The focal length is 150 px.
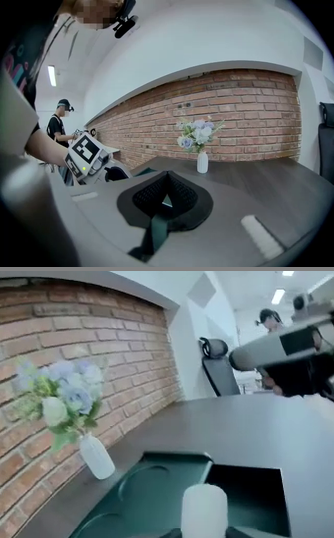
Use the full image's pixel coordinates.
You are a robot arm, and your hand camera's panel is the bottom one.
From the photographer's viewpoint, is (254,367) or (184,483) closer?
(254,367)

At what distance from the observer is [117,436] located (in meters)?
0.62

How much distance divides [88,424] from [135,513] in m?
0.21

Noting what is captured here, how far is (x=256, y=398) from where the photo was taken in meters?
0.69

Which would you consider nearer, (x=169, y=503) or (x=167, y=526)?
(x=167, y=526)

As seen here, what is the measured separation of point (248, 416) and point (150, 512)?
1.568ft

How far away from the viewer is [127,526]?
133 millimetres

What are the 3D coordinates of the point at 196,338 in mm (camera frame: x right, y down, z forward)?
(187, -473, 1052)

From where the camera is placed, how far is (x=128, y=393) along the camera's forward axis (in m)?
0.72

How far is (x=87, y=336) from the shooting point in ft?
1.89

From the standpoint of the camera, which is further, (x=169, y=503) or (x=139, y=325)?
(x=139, y=325)

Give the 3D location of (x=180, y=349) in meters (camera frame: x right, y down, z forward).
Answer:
(0.089, -0.406, 1.130)

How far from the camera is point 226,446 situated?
35.1 cm

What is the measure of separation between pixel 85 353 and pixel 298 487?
0.74m

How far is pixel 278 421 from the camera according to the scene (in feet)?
1.30

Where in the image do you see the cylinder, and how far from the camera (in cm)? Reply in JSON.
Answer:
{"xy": [203, 532], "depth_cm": 7.0}

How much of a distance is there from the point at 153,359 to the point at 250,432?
72.8cm

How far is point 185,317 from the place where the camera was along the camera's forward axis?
1042 millimetres
